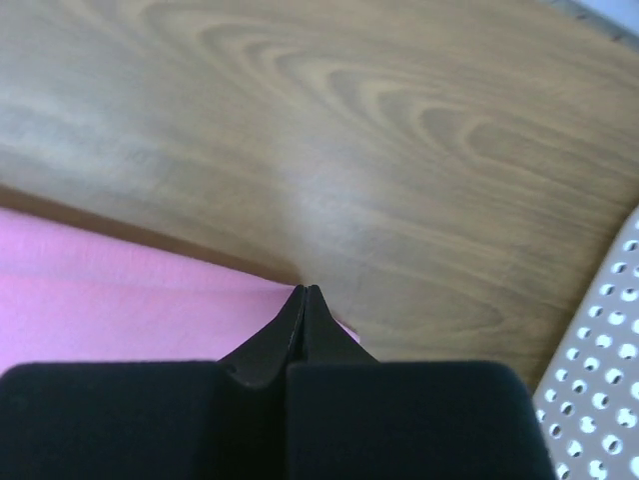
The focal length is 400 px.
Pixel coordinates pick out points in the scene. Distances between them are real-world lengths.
**Question:** Distance between the spot at (34, 106) and the spot at (270, 257) please
Roughly is fine. Say it as you would aloud.
**Answer:** ten centimetres

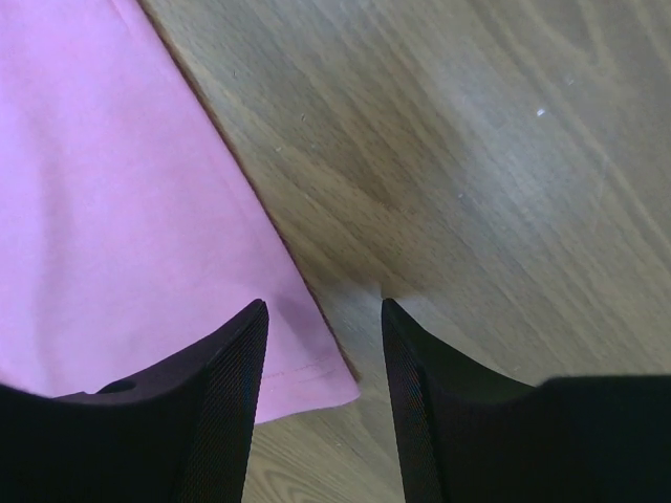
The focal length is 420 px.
**Question:** Distance between the spot at (512, 270) and the spot at (206, 243) please
Roughly is fine. Say it as you would aloud.
**Answer:** eleven centimetres

